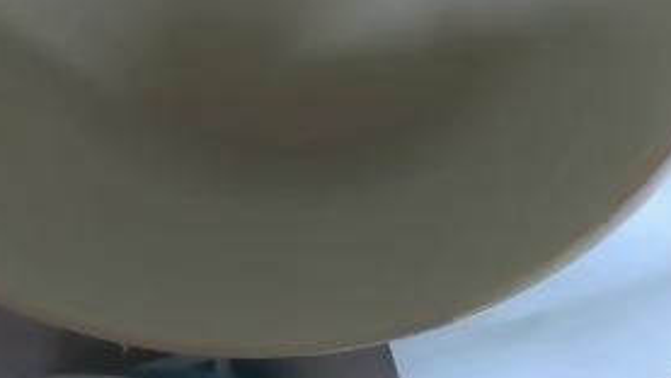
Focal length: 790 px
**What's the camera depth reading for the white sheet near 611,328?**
Maybe 21.2 centimeters.

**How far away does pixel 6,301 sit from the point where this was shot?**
11.6 centimeters, roughly.

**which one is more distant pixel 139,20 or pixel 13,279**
It's pixel 139,20.

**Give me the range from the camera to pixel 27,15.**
Pixel 27,15 sits about 17.4 centimeters away.

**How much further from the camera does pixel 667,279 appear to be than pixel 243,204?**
The gap is 4.9 centimeters.

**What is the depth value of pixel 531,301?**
21.1 centimeters or so.

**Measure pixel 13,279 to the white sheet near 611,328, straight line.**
Roughly 15.5 centimeters.

